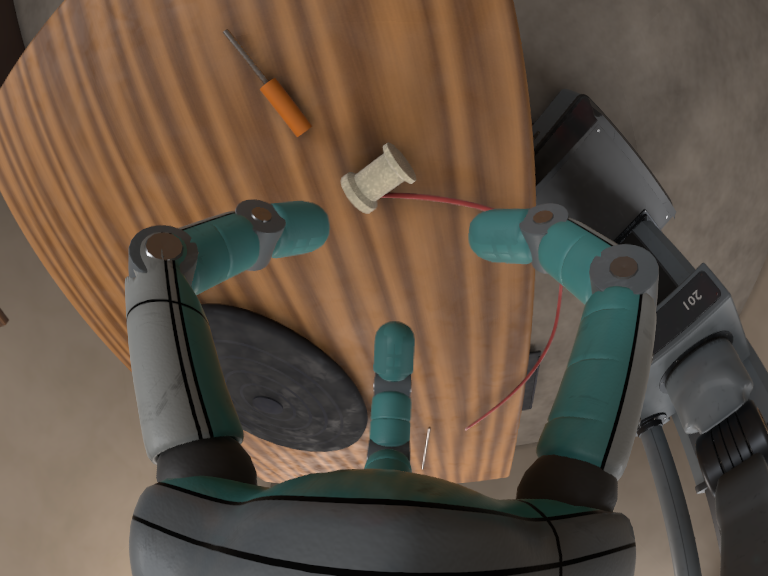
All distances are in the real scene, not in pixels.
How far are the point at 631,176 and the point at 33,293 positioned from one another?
2.311m

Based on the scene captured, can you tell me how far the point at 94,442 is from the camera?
1.129 meters

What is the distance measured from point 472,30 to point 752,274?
89.58 inches

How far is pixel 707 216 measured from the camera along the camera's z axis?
99.1 cm

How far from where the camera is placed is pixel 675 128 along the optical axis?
2.636 feet

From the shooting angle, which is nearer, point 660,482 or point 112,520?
point 660,482

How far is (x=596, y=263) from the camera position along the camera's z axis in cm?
7.0

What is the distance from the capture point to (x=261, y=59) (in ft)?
0.826

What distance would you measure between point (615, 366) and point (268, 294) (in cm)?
43.8

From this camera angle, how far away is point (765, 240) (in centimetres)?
98.9

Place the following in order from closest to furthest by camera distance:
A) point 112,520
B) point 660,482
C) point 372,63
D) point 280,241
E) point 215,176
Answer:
point 280,241 < point 372,63 < point 215,176 < point 660,482 < point 112,520

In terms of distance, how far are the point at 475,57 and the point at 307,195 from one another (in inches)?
8.59

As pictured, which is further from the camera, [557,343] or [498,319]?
[557,343]

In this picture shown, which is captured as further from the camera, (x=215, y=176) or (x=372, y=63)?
(x=215, y=176)

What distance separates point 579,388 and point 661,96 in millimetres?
1324

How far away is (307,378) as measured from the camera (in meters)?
0.519

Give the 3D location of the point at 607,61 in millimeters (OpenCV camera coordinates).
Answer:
(692, -701, 723)

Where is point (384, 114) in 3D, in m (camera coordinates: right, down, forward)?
(0.000, -0.161, 0.287)

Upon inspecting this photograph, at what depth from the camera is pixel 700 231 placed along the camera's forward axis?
104.3 cm

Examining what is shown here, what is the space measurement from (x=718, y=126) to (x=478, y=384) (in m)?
1.394

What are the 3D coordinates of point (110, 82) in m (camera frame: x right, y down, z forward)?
(-0.313, -0.236, 0.247)

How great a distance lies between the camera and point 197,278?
74 mm

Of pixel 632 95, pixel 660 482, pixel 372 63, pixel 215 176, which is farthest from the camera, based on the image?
pixel 632 95
